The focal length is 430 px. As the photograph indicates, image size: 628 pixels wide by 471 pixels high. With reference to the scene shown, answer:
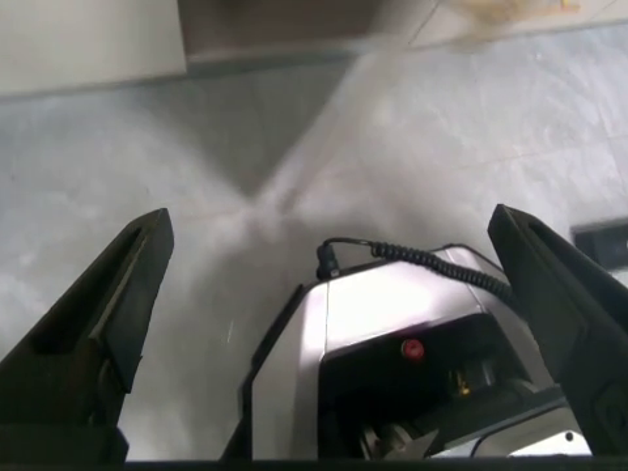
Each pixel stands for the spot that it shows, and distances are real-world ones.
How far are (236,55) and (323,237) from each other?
35.2cm

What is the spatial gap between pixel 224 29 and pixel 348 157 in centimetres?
32.5

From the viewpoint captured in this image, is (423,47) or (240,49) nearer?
(240,49)

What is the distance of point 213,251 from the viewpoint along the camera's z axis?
0.761 metres

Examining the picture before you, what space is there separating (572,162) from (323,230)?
2.003ft

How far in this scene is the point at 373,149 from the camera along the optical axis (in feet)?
2.820

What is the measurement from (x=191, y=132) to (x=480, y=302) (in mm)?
573

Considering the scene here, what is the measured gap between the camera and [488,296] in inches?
23.66

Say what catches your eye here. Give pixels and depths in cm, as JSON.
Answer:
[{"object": "black adapter", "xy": [624, 241], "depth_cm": 90.6}]

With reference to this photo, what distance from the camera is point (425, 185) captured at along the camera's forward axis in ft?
2.878

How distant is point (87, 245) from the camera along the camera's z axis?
713mm

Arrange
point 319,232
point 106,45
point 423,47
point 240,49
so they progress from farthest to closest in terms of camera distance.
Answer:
point 423,47 → point 319,232 → point 240,49 → point 106,45

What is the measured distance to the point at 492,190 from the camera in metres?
0.915

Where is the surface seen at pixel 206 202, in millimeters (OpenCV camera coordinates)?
(-199, -60, 772)

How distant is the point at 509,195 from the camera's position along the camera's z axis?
923mm

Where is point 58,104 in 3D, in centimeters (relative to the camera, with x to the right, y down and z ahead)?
(-45.6, -23.4, 73.7)

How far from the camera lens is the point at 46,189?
713mm

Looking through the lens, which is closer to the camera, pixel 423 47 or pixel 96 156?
pixel 96 156
